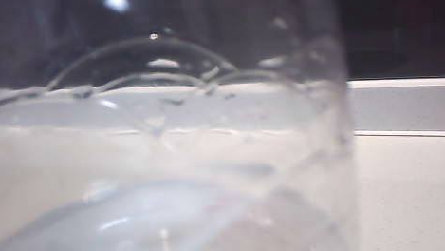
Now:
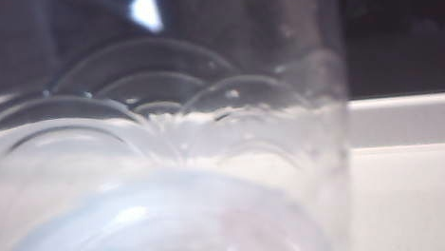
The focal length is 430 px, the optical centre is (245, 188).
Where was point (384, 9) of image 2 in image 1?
out of view
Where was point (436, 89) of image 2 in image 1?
out of view
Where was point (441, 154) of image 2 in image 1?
out of view
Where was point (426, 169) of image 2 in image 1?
out of view
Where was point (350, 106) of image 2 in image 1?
out of view
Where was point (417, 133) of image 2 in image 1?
out of view
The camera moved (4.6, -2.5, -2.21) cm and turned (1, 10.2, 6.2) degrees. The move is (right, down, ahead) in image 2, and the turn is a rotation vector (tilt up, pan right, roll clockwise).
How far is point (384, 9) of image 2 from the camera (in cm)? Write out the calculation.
In image 1: out of view, so can't triangulate
Estimated depth ~ 43.9 cm
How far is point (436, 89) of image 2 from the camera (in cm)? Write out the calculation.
In image 1: out of view, so can't triangulate
Estimated depth ~ 46.9 cm
